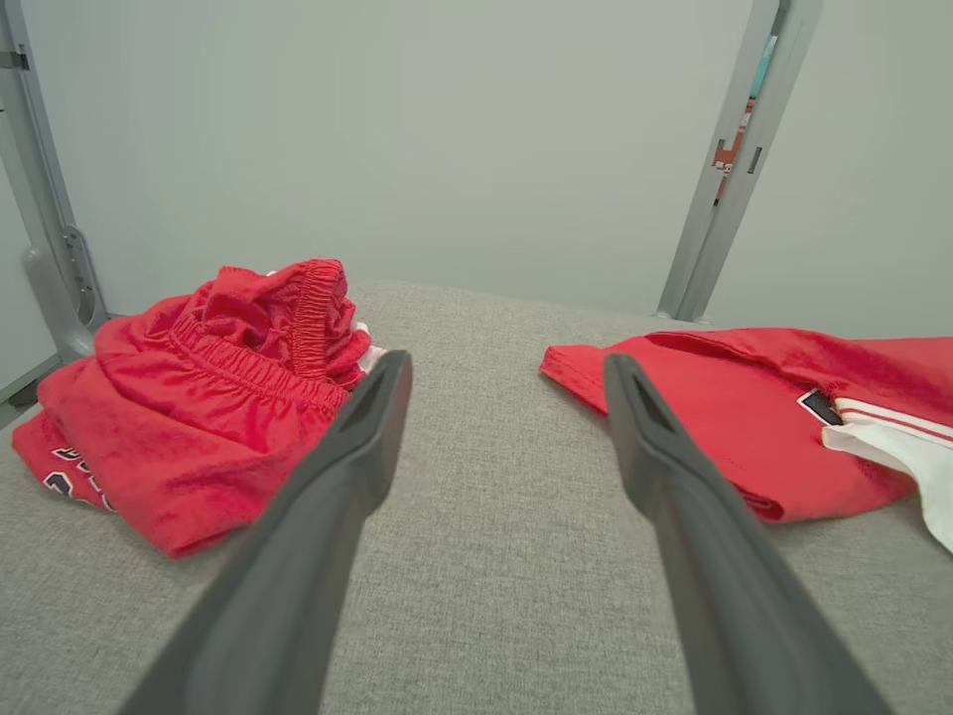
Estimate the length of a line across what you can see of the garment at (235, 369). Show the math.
True size ≈ 16.0 cm
Edge pixels: (92, 503), (342, 271)
Size in pixels = √((342 - 92)² + (503 - 271)²) = 341 px
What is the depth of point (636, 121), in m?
0.633
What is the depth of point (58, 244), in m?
0.758
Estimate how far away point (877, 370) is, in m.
0.324
